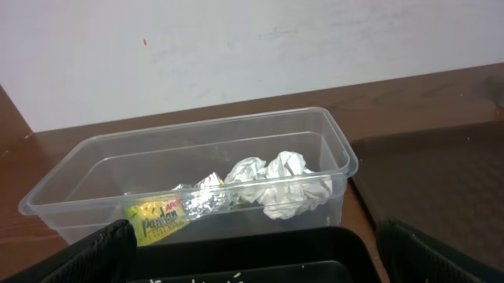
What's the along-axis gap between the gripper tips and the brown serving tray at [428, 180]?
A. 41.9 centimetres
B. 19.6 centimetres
B.

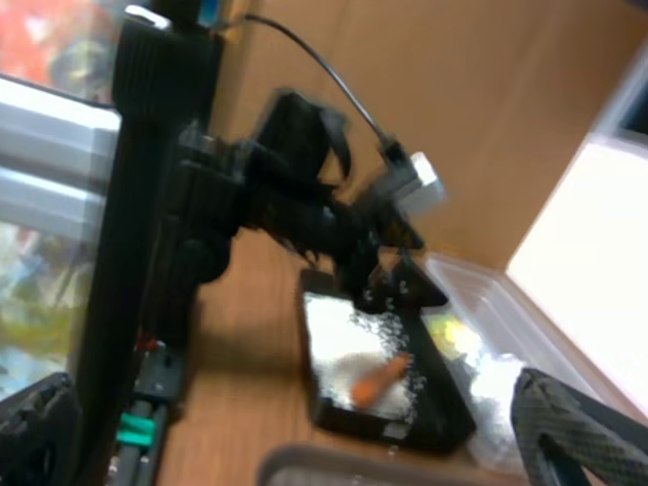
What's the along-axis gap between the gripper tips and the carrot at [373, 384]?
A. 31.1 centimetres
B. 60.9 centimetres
A.

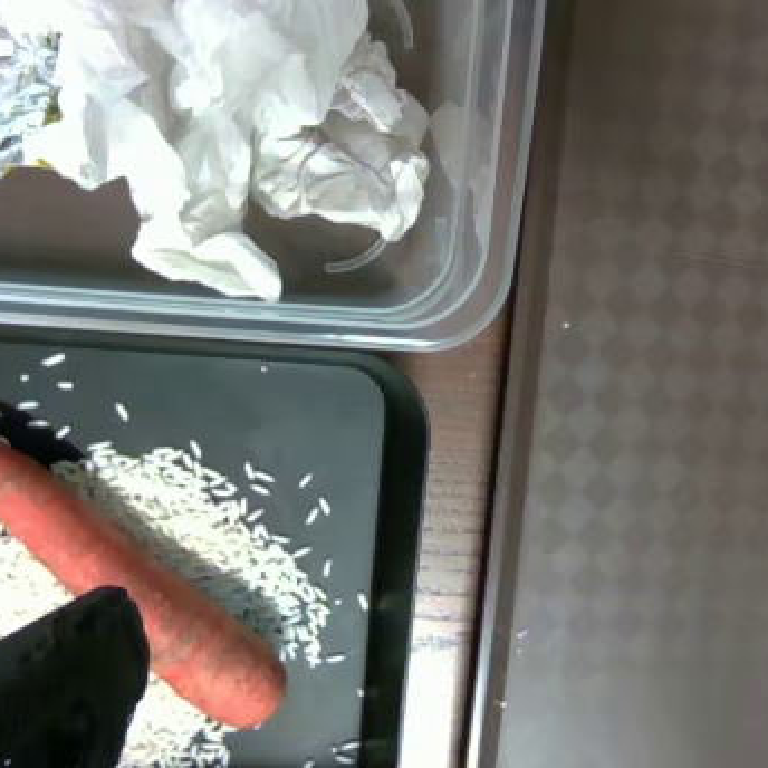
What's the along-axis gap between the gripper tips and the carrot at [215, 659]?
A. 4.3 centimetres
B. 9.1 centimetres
B.

